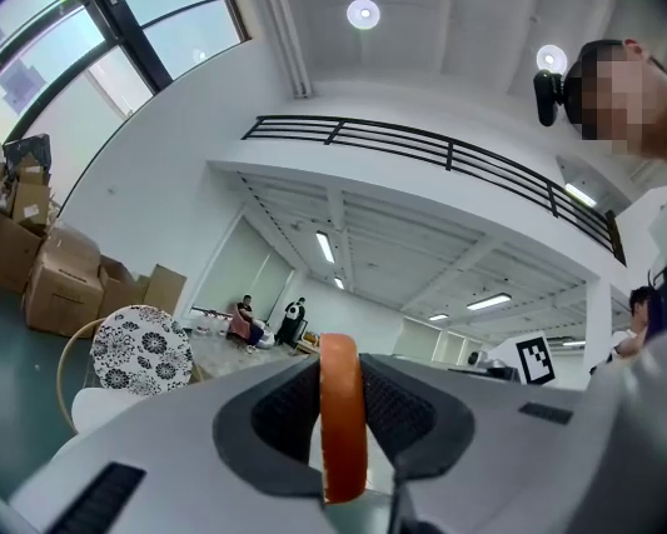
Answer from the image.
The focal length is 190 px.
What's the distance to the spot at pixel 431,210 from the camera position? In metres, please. 1.636 m.
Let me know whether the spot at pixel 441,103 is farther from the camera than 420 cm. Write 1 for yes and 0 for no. 0
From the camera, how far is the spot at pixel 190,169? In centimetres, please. 206.9 cm.
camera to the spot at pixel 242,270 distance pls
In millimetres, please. 3918 mm.
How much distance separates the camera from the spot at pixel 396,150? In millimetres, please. 1986 mm.
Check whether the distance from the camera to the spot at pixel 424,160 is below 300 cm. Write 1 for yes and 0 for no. 1
